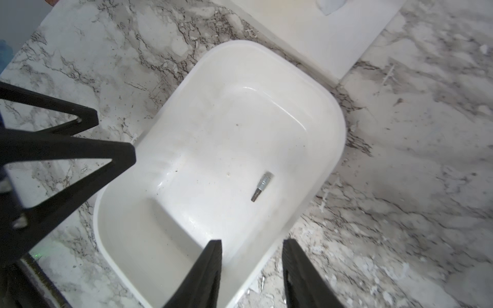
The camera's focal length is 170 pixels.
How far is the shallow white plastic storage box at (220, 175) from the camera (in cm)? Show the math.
Physical size ≈ 24.5 cm
Endpoints: (134, 294), (299, 69)
Size in pixels = √((299 - 134)² + (294 - 69)²) = 279 px
Distance = focal length · physical size / size in pixels = 170 · 24.5 / 279 = 14.9 cm
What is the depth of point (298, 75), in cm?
16.4
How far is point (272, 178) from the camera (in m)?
0.214
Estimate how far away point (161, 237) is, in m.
0.220
